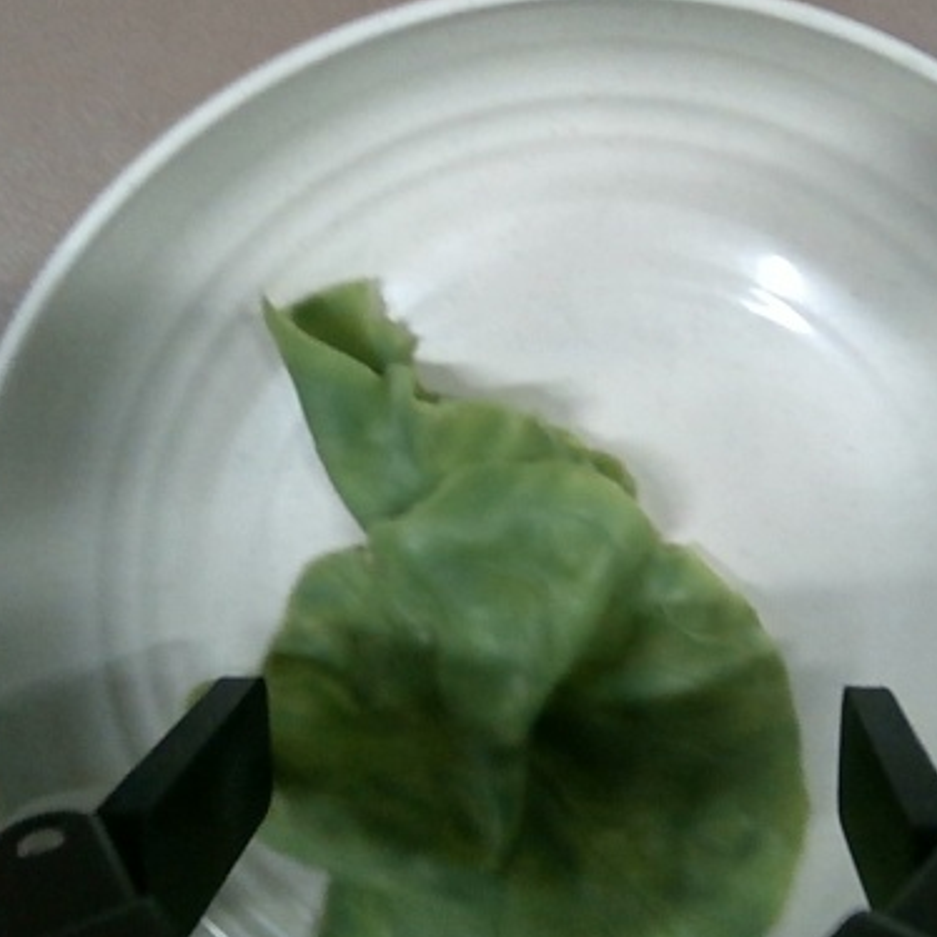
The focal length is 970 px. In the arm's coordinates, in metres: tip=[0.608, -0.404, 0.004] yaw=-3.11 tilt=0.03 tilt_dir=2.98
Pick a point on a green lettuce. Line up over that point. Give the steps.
Green lettuce: pixel (534, 717)
Going straight down, the gripper lands at: (555, 731)
Offset right in the image ≈ -0.002 m
Offset up in the image ≈ 0.010 m
Image right, in the arm's axes = (cos(yaw), sin(yaw)) = (cos(-3.11), sin(-3.11)) = (-1.000, -0.032)
Image up, in the arm's axes = (-sin(yaw), cos(yaw)) = (0.032, -1.000)
Move = offset right * image right + offset up * image up = -0.002 * (-1.000, -0.032) + 0.010 * (0.032, -1.000) = (0.002, -0.010) m
Goal = tip + move = (0.608, -0.404) + (0.002, -0.010) = (0.610, -0.414) m
Length of the move = sqrt(0.002^2 + (-0.010)^2) = 0.010 m
Lined up before moving (within 0.02 m)? 0.010 < 0.02, so yes
